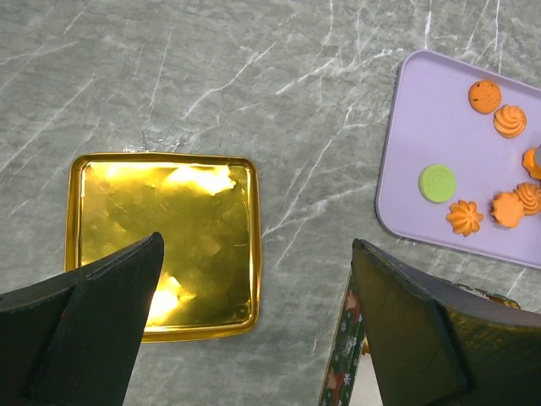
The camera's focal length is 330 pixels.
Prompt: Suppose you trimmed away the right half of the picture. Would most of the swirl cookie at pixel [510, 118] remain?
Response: no

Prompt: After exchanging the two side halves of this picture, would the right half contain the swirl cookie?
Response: no

